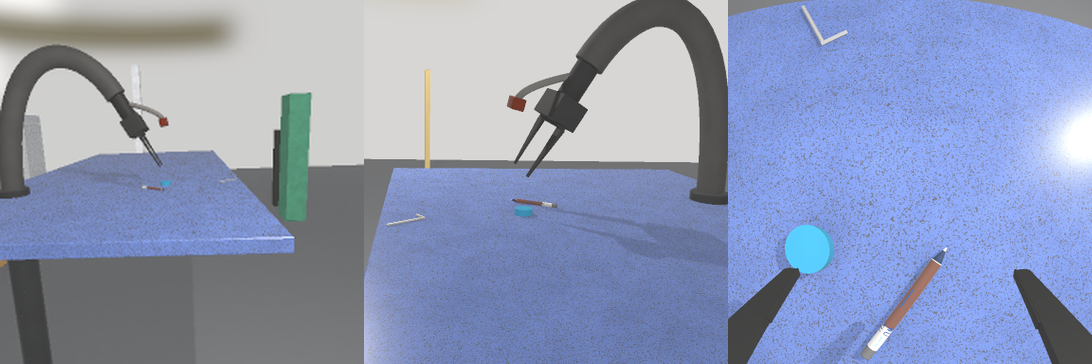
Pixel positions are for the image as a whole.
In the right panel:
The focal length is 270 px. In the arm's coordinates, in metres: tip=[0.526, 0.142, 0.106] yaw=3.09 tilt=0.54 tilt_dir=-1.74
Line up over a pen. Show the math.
Pen: at (903, 306)
Going straight down, the gripper lands at: (904, 262)
Offset right in the picture ≈ -0.002 m
Offset up in the picture ≈ -0.029 m
Picture right, in the arm's axes = (cos(yaw), sin(yaw)) = (cos(3.09), sin(3.09)) = (-0.999, 0.052)
Picture up, in the arm's axes = (-sin(yaw), cos(yaw)) = (-0.052, -0.999)
Move = offset right · picture right + offset up · picture up = -0.002 · (-0.999, 0.052) + (-0.029) · (-0.052, -0.999) = (0.004, 0.029) m
Goal = tip + move = (0.526, 0.142) + (0.004, 0.029) = (0.530, 0.171) m
Distance to move = √(0.004² + 0.029²) = 0.029 m
Lined up before moving (within 0.02 m)? 0.029 ≥ 0.02, so no
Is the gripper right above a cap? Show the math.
Cap: at (809, 249)
Going straight down, the gripper lands at: (904, 262)
Offset right in the picture ≈ -0.064 m
Offset up in the picture ≈ 0.008 m
Picture right, in the arm's axes = (cos(yaw), sin(yaw)) = (cos(3.09), sin(3.09)) = (-0.999, 0.052)
Picture up, in the arm's axes = (-sin(yaw), cos(yaw)) = (-0.052, -0.999)
Move = offset right · picture right + offset up · picture up = -0.064 · (-0.999, 0.052) + 0.008 · (-0.052, -0.999) = (0.064, -0.011) m
Goal = tip + move = (0.526, 0.142) + (0.064, -0.011) = (0.590, 0.131) m
Distance to move = √(0.064² + (-0.011)²) = 0.065 m
Lined up (within 0.02 m)? 0.065 ≥ 0.02, so no
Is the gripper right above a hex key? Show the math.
Hex key: at (818, 33)
Going straight down, the gripper lands at: (904, 262)
Offset right in the picture ≈ -0.084 m
Offset up in the picture ≈ 0.201 m
Picture right, in the arm's axes = (cos(yaw), sin(yaw)) = (cos(3.09), sin(3.09)) = (-0.999, 0.052)
Picture up, in the arm's axes = (-sin(yaw), cos(yaw)) = (-0.052, -0.999)
Move = offset right · picture right + offset up · picture up = -0.084 · (-0.999, 0.052) + 0.201 · (-0.052, -0.999) = (0.073, -0.205) m
Goal = tip + move = (0.526, 0.142) + (0.073, -0.205) = (0.599, -0.063) m
Distance to move = √(0.073² + (-0.205)²) = 0.218 m
Lined up (within 0.02 m)? 0.218 ≥ 0.02, so no
